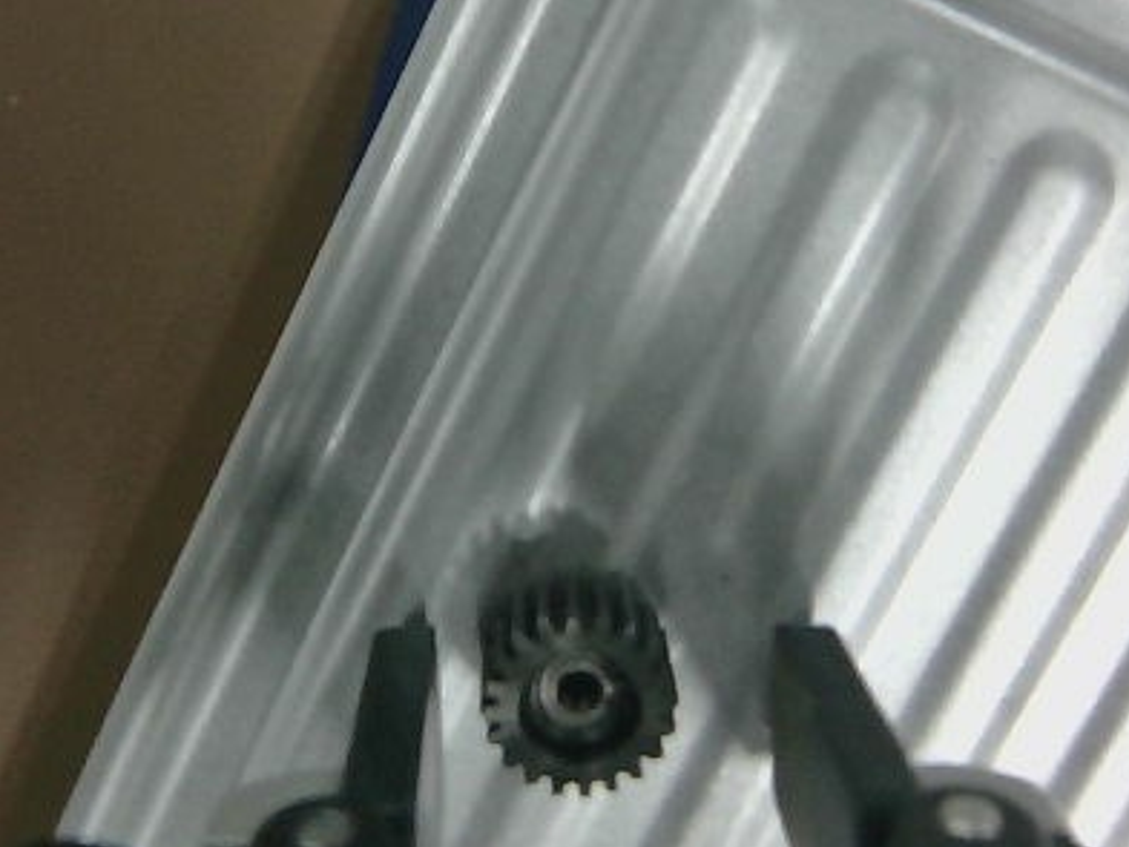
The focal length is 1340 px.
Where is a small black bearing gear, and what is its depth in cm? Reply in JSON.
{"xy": [578, 693], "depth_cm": 15.1}
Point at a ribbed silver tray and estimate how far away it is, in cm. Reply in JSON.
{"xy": [880, 213], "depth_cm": 14.8}
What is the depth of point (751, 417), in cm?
15.2
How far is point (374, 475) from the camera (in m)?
0.15
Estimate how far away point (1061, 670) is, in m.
0.16
